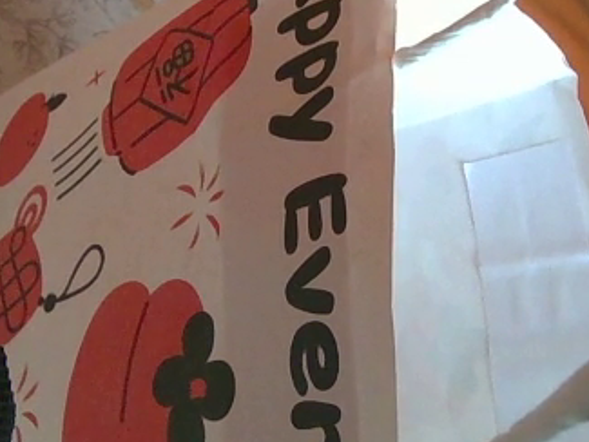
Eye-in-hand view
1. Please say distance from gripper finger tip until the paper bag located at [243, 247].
2.1 in
